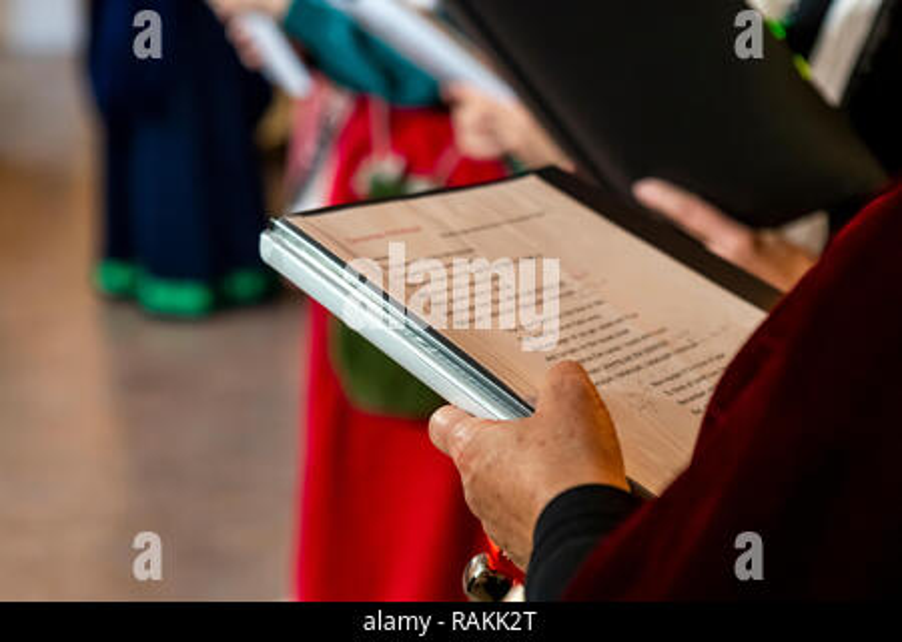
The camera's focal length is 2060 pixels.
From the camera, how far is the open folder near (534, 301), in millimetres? Estimated at 1225 millimetres.
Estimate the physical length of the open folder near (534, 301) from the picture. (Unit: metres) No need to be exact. Best guess, 0.29 metres.
